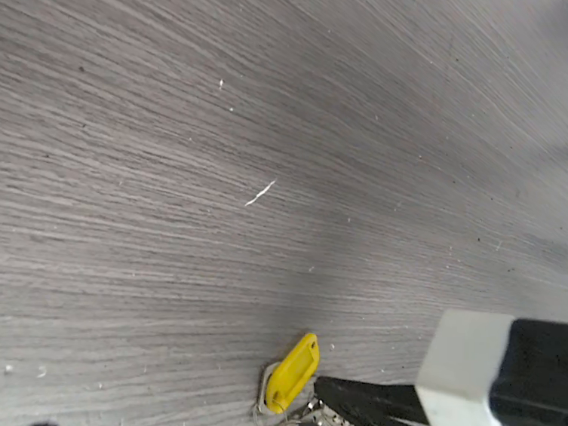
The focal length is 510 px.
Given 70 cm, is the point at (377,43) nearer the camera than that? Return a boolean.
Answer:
true
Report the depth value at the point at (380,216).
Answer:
35.0 cm
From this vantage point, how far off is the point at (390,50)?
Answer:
33.9 cm
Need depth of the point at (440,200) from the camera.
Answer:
42.1 cm
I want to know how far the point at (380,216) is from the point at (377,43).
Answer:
10.2 cm
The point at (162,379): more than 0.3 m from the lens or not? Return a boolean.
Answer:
false
